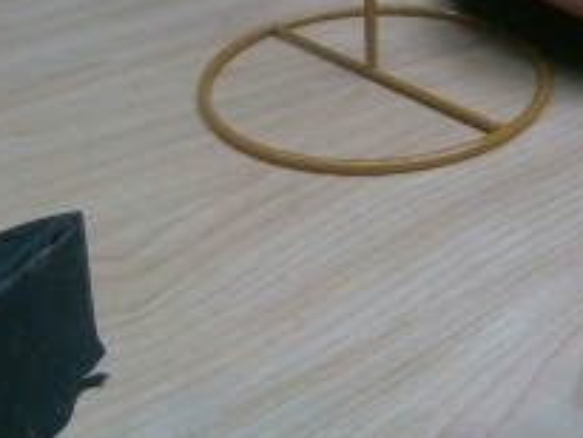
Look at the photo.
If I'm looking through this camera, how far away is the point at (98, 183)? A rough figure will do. 25 centimeters
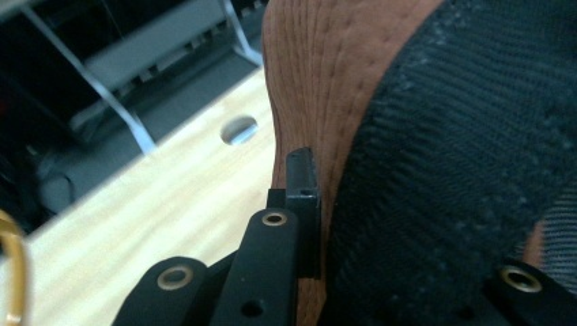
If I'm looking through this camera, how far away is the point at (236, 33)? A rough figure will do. 162 centimeters
